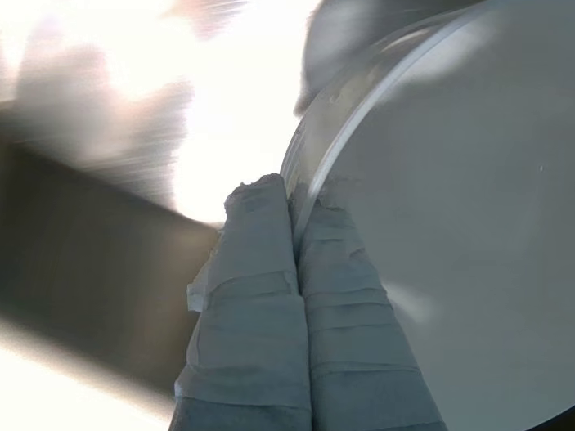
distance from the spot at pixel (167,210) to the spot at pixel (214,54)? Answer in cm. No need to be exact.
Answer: ~14 cm
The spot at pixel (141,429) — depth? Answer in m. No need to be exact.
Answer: ~0.28 m
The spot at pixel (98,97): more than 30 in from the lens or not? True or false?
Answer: false
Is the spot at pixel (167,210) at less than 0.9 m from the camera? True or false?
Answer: true
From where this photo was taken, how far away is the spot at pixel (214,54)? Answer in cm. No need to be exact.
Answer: ~42 cm
